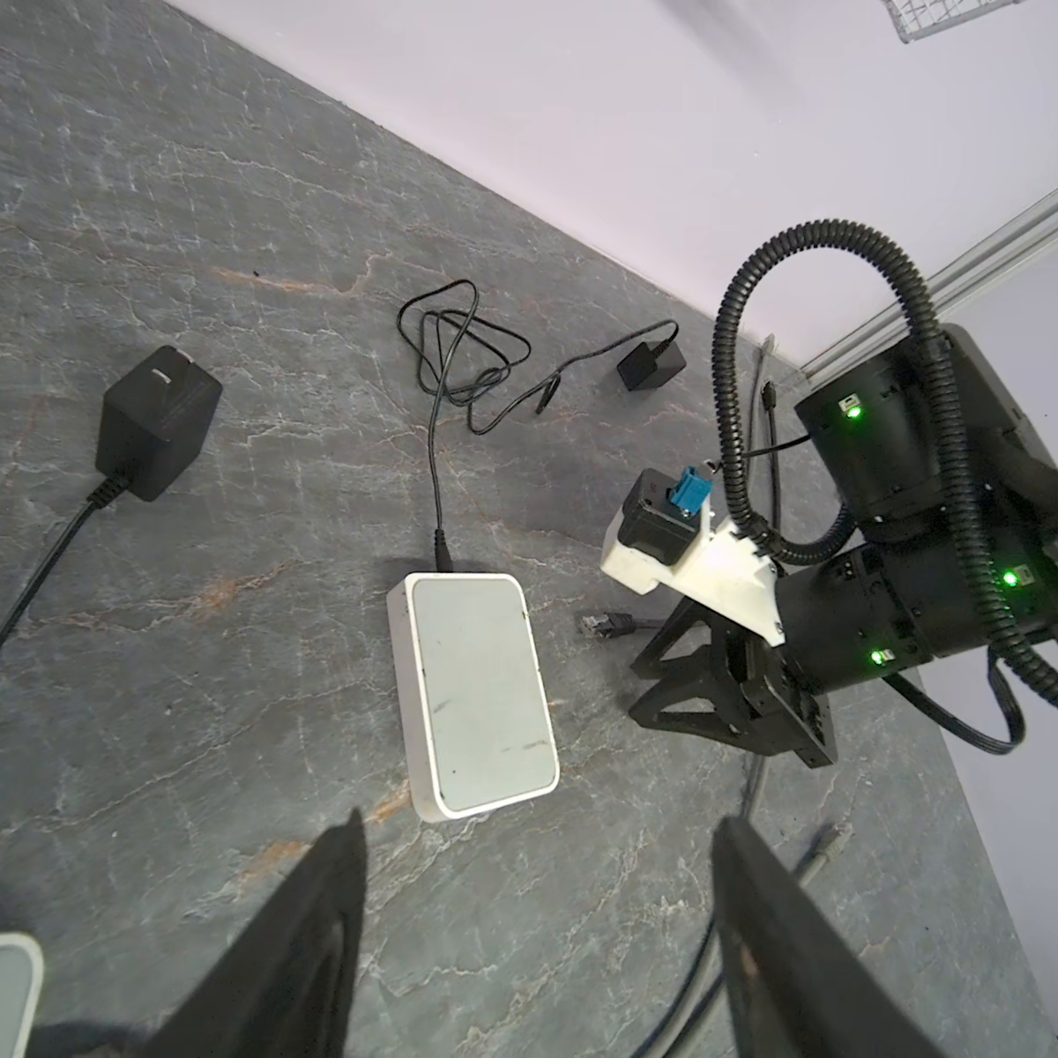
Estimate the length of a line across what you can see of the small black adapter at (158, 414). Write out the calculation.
True size: about 5.8 cm
Edge pixels: (107, 477), (199, 365)
Size in the image = sqrt((199 - 107)^2 + (477 - 365)^2) = 145 px
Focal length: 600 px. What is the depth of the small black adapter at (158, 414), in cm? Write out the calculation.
Distance = focal length * true size / size in the image = 600 * 5.8 / 145 = 24.0 cm
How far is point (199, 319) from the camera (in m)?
0.298
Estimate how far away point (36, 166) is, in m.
0.280
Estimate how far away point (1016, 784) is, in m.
0.628
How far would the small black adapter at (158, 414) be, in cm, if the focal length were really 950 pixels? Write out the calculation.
Distance = focal length * true size / size in the image = 950 * 5.8 / 145 = 38.0 cm
